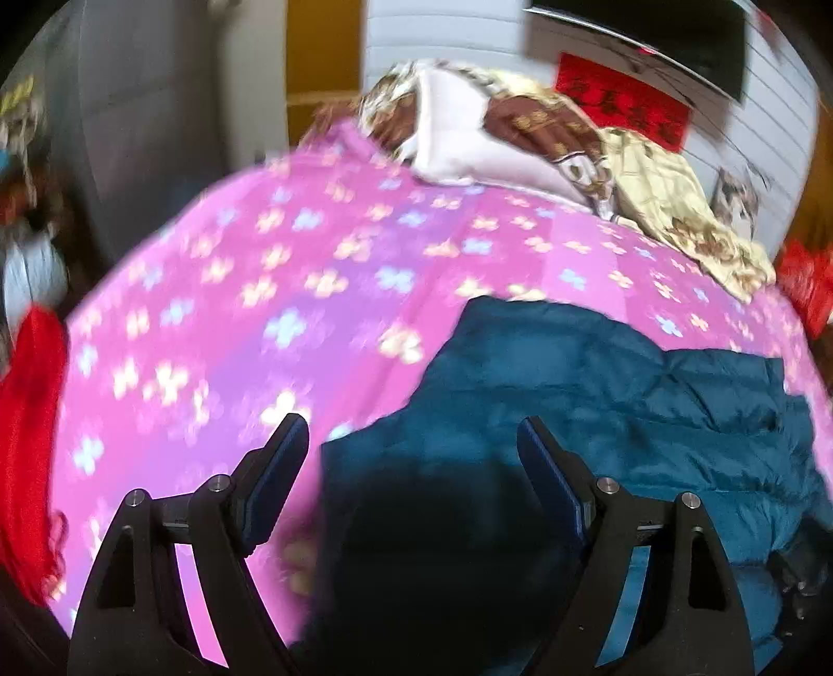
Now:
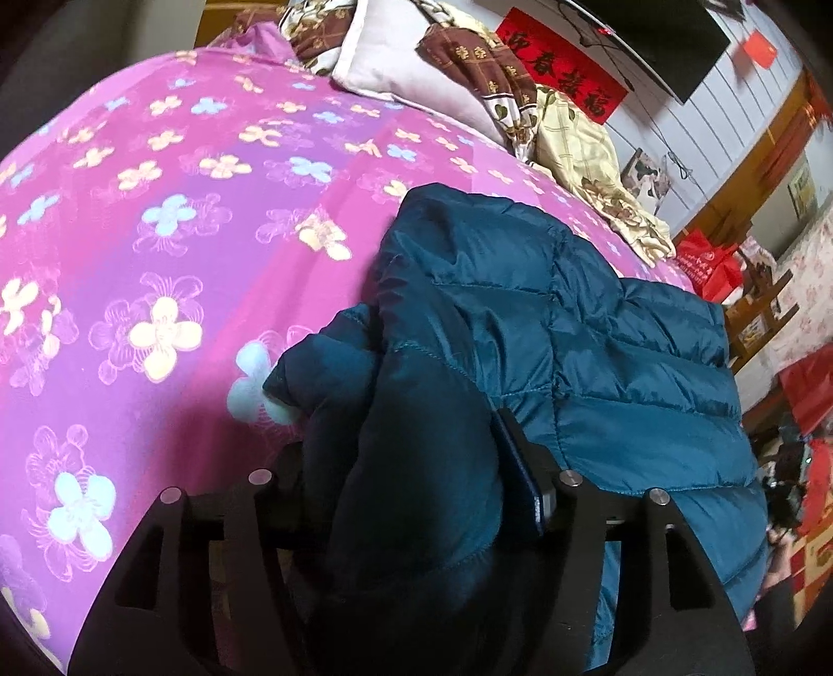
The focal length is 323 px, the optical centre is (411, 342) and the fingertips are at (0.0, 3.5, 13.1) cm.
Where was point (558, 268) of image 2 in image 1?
[585, 360]
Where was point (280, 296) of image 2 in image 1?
[365, 393]
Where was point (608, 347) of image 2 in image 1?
[631, 429]
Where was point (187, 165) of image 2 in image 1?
[296, 284]
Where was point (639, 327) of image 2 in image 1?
[671, 404]
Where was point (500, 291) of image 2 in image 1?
[521, 390]
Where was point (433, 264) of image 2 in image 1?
[465, 373]
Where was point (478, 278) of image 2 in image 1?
[501, 382]
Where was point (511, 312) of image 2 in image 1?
[531, 407]
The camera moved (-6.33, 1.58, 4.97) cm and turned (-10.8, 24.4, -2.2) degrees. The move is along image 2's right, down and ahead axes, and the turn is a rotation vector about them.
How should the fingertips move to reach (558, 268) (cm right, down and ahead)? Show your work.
Same point in image 1: (585, 360)
Lens distortion: noticeable, but triangulation still works here
With the camera's turn undone = (585, 360) rotated by (10.8, -24.4, 2.2) degrees = (434, 303)
Shift in x = 434 - 558 = -124 px
Pixels from centre = 434 - 411 = 23 px
Depth = (focal length * move right - pixels from centre * move ahead) / shift = (323 * (-6.33) - 23 * 4.97) / (-124) = (-2044.59 - 114.31) / (-124) = -2158.9 / (-124) = 17.4 cm
Right of the camera: about 8.6 cm
Down from the camera: about -4.4 cm
From the fingertips = (right, down, depth) - fingertips = (8.6, -4.4, 17.4) - (0.0, 3.5, 13.1) = (8.6, -7.9, 4.3) cm
Is that point where the fingertips would close? no
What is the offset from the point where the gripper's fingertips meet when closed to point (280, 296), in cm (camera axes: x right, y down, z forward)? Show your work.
Same point in image 1: (365, 393)
Lens distortion: too large to triangulate
Estimated depth: about 15.1 cm
Right of the camera: about -6.6 cm
Down from the camera: about -2.3 cm
From the fingertips = (right, down, depth) - fingertips = (-6.6, -2.3, 15.1) - (0.0, 3.5, 13.1) = (-6.6, -5.8, 2.0) cm
Is that point where the fingertips would close? no
